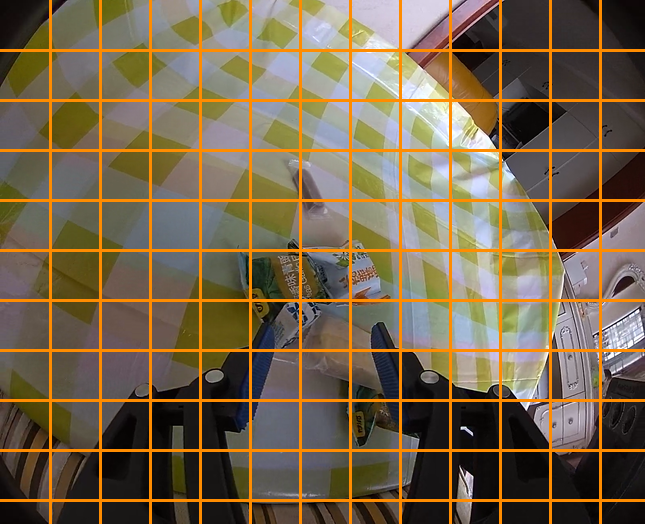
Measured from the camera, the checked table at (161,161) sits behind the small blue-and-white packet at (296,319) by 2.6 cm.
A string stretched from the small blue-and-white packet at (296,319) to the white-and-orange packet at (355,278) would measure 5.8 cm.
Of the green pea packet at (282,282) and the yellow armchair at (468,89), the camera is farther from the yellow armchair.
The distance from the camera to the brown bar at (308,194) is 21.9 cm.
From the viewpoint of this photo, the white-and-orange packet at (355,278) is 17.3 cm away.
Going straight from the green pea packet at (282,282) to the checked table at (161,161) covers 14.4 cm.
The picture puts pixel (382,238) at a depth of 26.4 cm.
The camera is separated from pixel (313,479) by 12.0 cm.
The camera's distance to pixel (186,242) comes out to 14.8 cm.
